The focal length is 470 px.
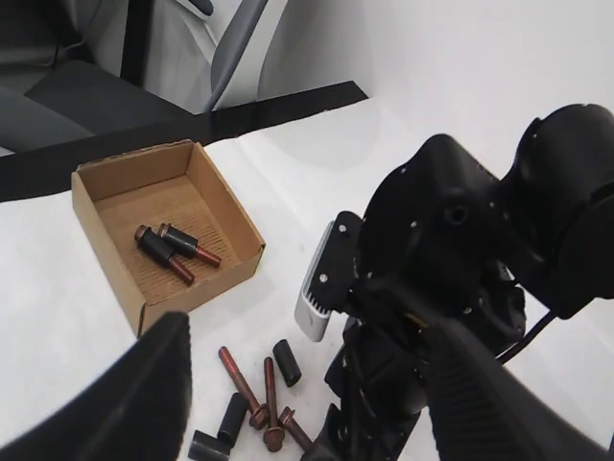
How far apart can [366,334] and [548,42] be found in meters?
0.43

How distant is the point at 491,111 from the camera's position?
0.60 metres

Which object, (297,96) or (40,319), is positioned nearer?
(40,319)

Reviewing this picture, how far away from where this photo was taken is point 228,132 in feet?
2.02

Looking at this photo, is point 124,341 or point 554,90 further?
point 554,90

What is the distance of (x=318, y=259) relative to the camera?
27.7 cm

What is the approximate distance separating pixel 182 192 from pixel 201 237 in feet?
0.21

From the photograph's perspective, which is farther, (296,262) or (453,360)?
(296,262)

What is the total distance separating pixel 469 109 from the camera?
0.62 m

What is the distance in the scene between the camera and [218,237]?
48.8 centimetres

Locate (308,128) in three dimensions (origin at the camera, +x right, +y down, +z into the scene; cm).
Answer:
(0.1, -11.8, 68.0)

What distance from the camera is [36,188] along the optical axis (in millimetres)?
462

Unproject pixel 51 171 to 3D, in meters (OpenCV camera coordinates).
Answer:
(-0.257, -0.039, 0.479)

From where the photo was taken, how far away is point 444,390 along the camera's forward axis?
115 millimetres

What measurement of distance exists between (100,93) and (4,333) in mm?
728

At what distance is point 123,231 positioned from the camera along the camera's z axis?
0.45 meters

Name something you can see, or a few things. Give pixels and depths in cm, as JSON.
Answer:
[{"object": "open-topped brown cardboard box", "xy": [129, 179], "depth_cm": 47.8}]

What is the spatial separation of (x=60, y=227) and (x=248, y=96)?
0.976 feet
